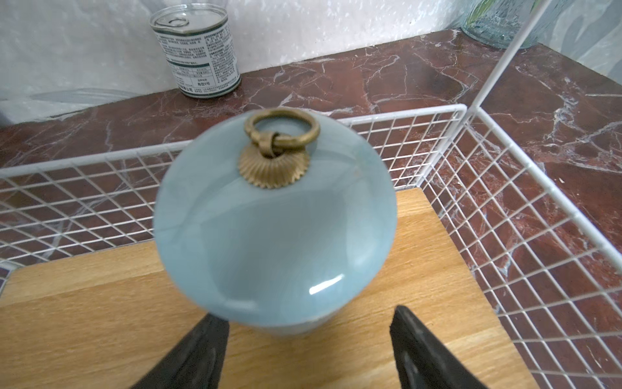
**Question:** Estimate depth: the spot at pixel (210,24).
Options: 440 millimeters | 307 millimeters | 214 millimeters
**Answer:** 214 millimeters

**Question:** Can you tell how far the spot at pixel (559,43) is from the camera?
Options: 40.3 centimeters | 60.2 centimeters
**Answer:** 40.3 centimeters

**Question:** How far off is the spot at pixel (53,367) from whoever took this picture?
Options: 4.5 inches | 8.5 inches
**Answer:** 4.5 inches

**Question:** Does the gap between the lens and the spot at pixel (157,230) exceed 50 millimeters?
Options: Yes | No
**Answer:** Yes

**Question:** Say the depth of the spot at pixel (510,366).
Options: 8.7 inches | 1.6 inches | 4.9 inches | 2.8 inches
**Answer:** 4.9 inches

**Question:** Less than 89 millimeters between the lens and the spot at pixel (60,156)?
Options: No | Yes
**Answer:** No

